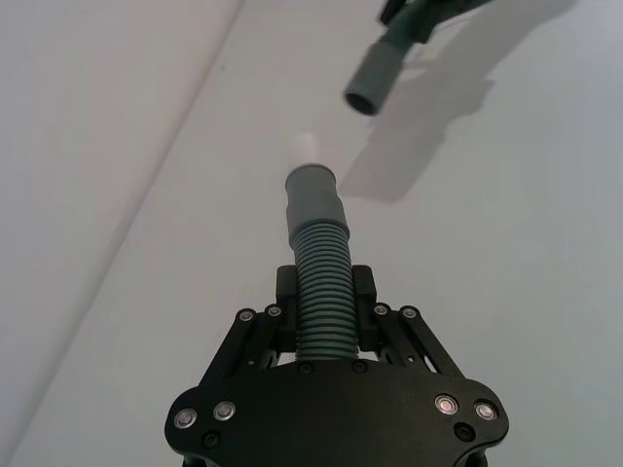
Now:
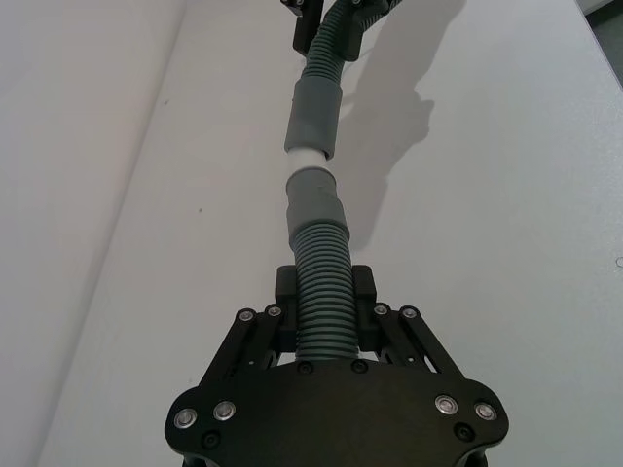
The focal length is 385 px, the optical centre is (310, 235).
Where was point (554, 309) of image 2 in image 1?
[616, 324]
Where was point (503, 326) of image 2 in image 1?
[561, 331]
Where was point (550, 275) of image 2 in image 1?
[615, 292]
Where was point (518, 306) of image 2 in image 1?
[578, 315]
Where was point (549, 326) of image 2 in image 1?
[610, 338]
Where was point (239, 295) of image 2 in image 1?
[287, 262]
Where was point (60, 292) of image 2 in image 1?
[97, 233]
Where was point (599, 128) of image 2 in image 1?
out of view
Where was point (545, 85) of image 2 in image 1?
out of view
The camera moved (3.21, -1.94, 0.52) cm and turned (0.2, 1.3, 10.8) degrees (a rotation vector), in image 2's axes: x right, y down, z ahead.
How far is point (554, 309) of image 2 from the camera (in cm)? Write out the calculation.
Same point in image 1: (616, 324)
Lens distortion: small
With the camera's turn undone = (616, 324) rotated by (-0.2, -1.3, -10.8) degrees = (613, 267)
Parallax in x = 613 - 554 = 59 px
Pixels from centre = 613 - 310 = 303 px
Depth = (focal length * move right - pixels from centre * move ahead) / parallax = (385 * 3.21 - 303 * 0.52) / 59 = (1235.85 - 157.56) / 59 = 1078.29 / 59 = 18.3 cm
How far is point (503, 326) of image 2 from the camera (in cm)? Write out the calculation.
Same point in image 1: (561, 331)
Lens distortion: small
With the camera's turn undone = (561, 331) rotated by (-0.2, -1.3, -10.8) degrees = (562, 284)
Parallax in x = 562 - 503 = 59 px
Pixels from centre = 562 - 310 = 252 px
Depth = (focal length * move right - pixels from centre * move ahead) / parallax = (385 * 3.21 - 252 * 0.52) / 59 = (1235.85 - 131.04) / 59 = 1104.81 / 59 = 18.7 cm
